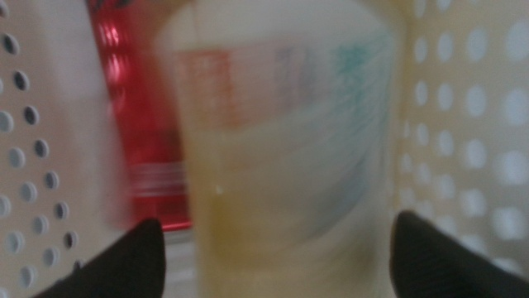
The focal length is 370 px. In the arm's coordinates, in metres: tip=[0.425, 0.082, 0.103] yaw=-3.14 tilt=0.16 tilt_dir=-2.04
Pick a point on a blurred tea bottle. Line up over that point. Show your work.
Blurred tea bottle: pixel (285, 157)
Spot straight below the gripper: (260, 174)
Offset right in the image: about 0.013 m
Offset up in the image: about 0.009 m
Image right, in the arm's axes = (cos(yaw), sin(yaw)) = (cos(-3.14), sin(-3.14)) = (-1.000, -0.002)
Image up, in the arm's axes = (-sin(yaw), cos(yaw)) = (0.002, -1.000)
Move = offset right * image right + offset up * image up = 0.013 * (-1.000, -0.002) + 0.009 * (0.002, -1.000) = (-0.013, -0.009) m
Goal = tip + move = (0.425, 0.082) + (-0.013, -0.009) = (0.412, 0.073) m
Distance to move = sqrt((-0.013)^2 + (-0.009)^2) = 0.016 m
Lined up before moving (within 0.02 m)? 0.016 < 0.02, so yes
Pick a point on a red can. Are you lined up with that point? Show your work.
Red can: pixel (136, 123)
Spot straight below the gripper: (260, 174)
Offset right in the image: about -0.063 m
Offset up in the image: about 0.029 m
Image right, in the arm's axes = (cos(yaw), sin(yaw)) = (cos(-3.14), sin(-3.14)) = (-1.000, -0.002)
Image up, in the arm's axes = (-sin(yaw), cos(yaw)) = (0.002, -1.000)
Move = offset right * image right + offset up * image up = -0.063 * (-1.000, -0.002) + 0.029 * (0.002, -1.000) = (0.063, -0.029) m
Goal = tip + move = (0.425, 0.082) + (0.063, -0.029) = (0.488, 0.053) m
Distance to move = sqrt(0.063^2 + (-0.029)^2) = 0.069 m
Lined up (within 0.02 m)? 0.069 >= 0.02, so no
